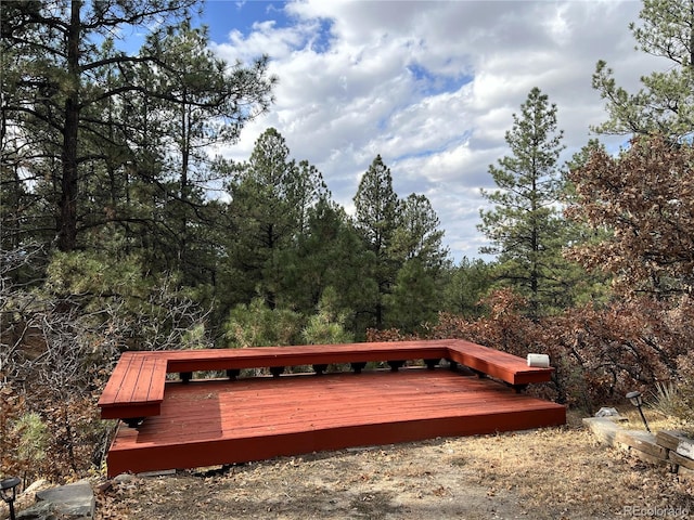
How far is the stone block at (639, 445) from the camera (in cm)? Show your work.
Opposite edges: (618, 431), (668, 455)
Actual size ≈ 40.3 cm
Size in the image = √((668 - 618)² + (455 - 431)²) = 55 px
Focal length ≈ 460 px
Distance from the camera = focal length × actual size / size in the image = 460 × 40.3 / 55 = 337.1 cm
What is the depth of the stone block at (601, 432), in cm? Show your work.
Opposite edges: (583, 425), (619, 425)
Actual size ≈ 30.4 cm
Size in the image = 619 - 583 = 36 px
Distance from the camera = focal length × actual size / size in the image = 460 × 30.4 / 36 = 388.4 cm
